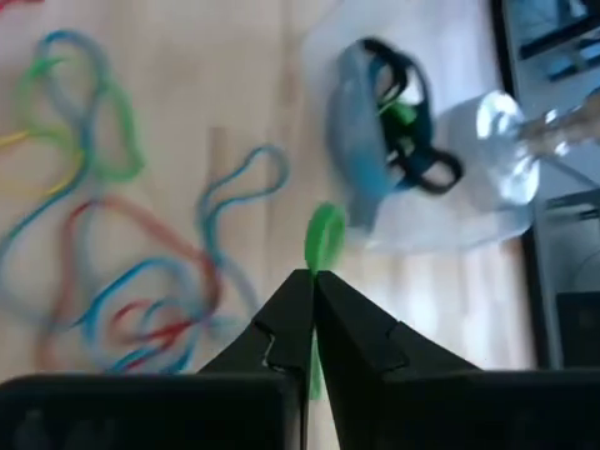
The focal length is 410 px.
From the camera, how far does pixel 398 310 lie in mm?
326

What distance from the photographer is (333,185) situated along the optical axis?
30.3cm

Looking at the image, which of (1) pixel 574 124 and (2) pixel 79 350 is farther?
(1) pixel 574 124

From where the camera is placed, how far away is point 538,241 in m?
0.483

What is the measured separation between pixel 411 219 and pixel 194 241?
20.8 centimetres

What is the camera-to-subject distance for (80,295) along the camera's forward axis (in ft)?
0.599

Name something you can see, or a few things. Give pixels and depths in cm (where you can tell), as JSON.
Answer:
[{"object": "bin", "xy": [356, 140], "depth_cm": 27.7}, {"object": "green rubber band", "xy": [323, 234]}]

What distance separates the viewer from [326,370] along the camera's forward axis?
9.4 cm

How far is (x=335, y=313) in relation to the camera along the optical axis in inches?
3.30

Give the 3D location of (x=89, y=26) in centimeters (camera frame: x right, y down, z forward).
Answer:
(-11.1, -10.4, 20.7)

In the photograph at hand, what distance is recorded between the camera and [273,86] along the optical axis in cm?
28.4

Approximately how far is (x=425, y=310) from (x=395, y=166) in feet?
0.415

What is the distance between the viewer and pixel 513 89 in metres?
0.531

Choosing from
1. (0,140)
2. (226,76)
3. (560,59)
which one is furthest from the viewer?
(560,59)

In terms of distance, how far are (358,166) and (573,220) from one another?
3.167 m

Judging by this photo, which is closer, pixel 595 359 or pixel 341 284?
pixel 341 284

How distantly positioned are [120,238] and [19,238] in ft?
0.141

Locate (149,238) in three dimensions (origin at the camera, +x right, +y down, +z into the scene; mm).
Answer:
(-78, 7, 208)
